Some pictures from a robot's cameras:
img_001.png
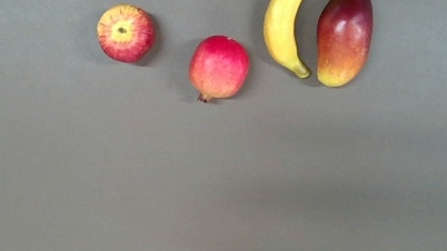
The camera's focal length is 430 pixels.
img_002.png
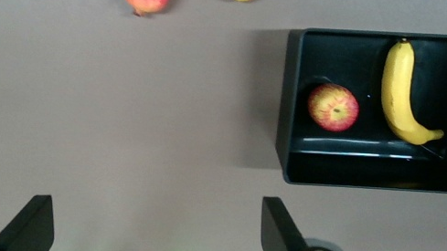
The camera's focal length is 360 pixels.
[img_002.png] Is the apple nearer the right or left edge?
right
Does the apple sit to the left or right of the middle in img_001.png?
left
